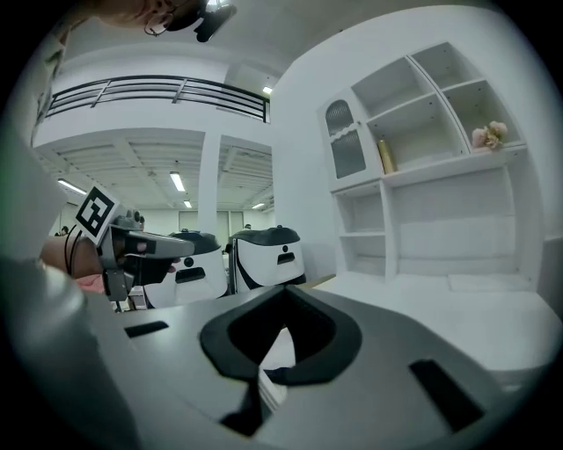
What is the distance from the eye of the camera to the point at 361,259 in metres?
0.814

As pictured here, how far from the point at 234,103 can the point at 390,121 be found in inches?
96.35

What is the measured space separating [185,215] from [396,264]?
18.311 feet

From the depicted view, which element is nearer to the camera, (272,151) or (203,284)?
(203,284)

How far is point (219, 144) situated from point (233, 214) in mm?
3159

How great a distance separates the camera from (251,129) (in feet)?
5.576

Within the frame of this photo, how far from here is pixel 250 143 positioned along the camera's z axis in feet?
5.700

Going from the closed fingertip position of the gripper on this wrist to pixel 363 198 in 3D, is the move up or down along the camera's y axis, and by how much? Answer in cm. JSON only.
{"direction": "up", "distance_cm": 21.4}

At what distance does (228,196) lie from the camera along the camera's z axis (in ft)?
13.594

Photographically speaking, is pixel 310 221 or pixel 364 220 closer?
pixel 364 220

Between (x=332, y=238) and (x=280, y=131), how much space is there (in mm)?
1644

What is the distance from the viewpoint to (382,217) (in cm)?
71.2

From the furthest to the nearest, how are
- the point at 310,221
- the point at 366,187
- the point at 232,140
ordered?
the point at 232,140 > the point at 310,221 > the point at 366,187

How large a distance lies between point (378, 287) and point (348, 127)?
0.842 meters

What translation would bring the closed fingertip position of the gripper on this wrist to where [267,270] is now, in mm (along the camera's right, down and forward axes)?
(-111, 281, 786)

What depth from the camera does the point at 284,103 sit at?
158.9 centimetres

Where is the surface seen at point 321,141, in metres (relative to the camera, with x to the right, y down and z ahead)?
(0.334, -0.743, 1.083)

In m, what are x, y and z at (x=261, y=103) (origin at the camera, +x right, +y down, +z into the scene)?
(-0.447, -2.309, 2.050)

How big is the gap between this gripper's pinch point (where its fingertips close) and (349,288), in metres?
0.598

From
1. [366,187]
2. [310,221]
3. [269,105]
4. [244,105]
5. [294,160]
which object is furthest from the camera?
[269,105]

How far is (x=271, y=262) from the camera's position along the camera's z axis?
90.9cm

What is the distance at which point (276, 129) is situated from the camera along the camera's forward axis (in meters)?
1.778

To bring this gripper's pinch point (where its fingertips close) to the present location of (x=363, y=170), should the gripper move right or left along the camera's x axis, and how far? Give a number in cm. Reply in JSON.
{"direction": "right", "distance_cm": 39.2}

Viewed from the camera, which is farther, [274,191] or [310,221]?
[274,191]

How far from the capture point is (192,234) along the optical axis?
0.679 m

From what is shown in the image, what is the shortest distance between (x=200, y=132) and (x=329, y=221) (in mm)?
1800

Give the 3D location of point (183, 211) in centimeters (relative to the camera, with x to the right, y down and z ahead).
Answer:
(-370.3, -40.2, 417.7)
